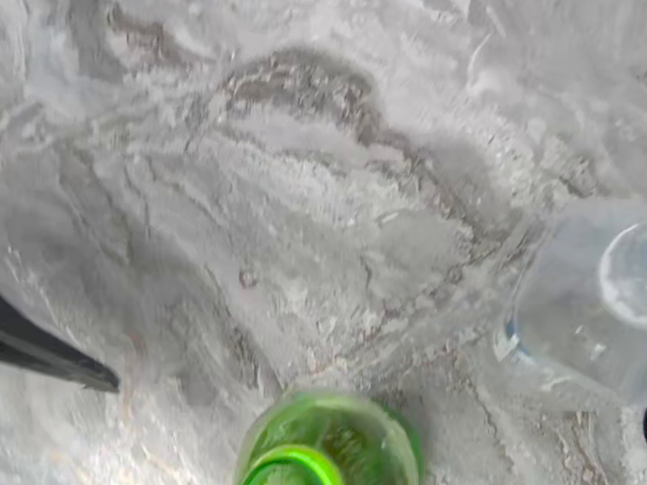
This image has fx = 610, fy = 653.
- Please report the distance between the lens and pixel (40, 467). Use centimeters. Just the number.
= 40.3
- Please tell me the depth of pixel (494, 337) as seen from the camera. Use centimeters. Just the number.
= 37.3
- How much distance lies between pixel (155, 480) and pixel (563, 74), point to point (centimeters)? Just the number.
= 36.5
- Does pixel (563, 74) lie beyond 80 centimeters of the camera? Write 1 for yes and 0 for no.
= 0
